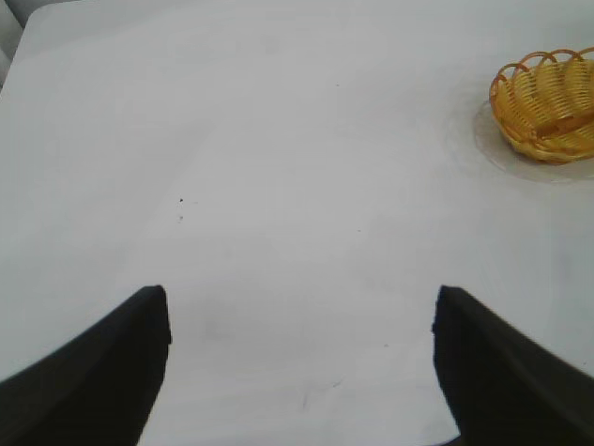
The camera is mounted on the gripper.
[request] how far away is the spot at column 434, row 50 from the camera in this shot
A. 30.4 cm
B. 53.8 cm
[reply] B
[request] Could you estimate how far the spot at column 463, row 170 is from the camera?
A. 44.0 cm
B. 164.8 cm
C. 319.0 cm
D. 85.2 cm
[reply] A
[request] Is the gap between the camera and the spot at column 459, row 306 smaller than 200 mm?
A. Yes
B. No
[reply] A
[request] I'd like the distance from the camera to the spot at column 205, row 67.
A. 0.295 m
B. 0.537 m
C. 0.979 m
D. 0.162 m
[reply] B
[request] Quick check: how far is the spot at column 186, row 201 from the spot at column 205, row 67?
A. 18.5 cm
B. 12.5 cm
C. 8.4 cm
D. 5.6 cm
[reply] A
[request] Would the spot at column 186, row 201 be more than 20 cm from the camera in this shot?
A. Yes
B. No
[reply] A
